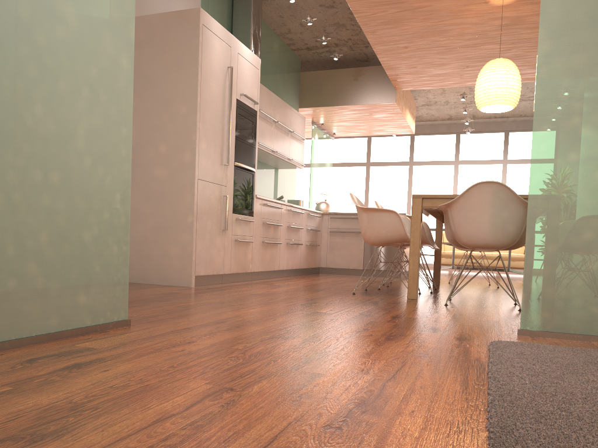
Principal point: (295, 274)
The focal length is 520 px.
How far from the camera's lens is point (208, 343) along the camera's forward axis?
188 centimetres

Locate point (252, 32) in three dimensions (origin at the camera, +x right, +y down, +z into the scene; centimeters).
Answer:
(-49, -280, 599)

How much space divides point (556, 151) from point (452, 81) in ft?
18.0

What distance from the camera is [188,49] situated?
13.8 feet

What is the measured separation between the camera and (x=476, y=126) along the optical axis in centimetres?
1150

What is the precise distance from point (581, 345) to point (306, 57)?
7.18m

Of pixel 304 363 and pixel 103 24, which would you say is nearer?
pixel 304 363

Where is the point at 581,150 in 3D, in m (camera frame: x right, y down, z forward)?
(1.27, -0.55, 2.29)

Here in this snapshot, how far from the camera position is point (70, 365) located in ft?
4.86

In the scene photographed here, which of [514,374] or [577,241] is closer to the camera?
[514,374]

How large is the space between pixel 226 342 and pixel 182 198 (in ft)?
8.56

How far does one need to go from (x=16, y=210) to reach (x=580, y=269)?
7.48 feet

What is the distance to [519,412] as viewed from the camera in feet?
3.74

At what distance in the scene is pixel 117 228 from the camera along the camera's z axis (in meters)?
2.12

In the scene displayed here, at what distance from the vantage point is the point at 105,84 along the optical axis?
2.01 m

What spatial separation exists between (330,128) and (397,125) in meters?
1.24

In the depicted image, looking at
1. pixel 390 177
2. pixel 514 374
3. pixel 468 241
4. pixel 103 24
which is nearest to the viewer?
pixel 514 374

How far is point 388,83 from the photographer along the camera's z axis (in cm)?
783

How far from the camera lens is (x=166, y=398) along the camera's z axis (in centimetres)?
121

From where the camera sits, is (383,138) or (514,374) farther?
(383,138)

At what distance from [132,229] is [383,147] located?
895cm

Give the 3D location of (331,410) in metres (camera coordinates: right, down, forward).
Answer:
(0.08, 0.31, 1.17)

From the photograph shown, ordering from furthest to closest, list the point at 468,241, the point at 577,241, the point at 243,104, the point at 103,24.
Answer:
the point at 243,104 → the point at 468,241 → the point at 577,241 → the point at 103,24
